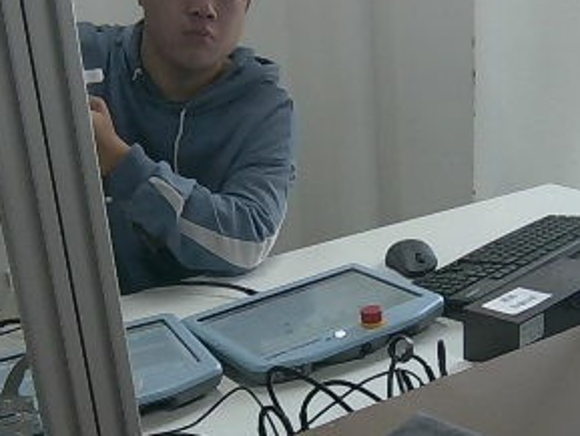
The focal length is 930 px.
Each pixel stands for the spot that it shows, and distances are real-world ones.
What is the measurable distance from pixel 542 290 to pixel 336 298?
280 mm

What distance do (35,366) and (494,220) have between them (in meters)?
1.179

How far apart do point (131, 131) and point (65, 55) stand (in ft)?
3.014

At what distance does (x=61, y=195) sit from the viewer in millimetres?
593

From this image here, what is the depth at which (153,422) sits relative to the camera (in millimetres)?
1021

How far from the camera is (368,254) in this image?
1.518m

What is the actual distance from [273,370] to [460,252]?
53.0 centimetres

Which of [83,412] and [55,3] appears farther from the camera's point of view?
[83,412]

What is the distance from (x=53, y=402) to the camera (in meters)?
0.620

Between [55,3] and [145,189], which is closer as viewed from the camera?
[55,3]

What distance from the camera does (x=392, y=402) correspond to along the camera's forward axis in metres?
0.812

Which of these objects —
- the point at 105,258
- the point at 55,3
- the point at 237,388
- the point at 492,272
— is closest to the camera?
the point at 55,3

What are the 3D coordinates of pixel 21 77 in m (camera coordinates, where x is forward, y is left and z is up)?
(0.571, 0.158, 0.082)

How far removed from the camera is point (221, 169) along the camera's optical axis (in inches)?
59.10

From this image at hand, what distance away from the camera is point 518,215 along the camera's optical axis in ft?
5.465

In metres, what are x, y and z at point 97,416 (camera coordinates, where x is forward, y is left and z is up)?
(0.639, 0.132, -0.136)

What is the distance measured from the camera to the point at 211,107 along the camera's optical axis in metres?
1.490

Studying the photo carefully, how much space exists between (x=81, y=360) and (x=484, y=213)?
118.6 cm

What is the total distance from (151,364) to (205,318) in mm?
157

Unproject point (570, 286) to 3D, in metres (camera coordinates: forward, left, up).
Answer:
(1.160, -0.355, -0.086)

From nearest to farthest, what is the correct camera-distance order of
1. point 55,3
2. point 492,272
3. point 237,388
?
point 55,3 → point 237,388 → point 492,272

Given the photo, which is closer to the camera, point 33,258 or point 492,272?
point 33,258

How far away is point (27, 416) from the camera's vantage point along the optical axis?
36.33 inches
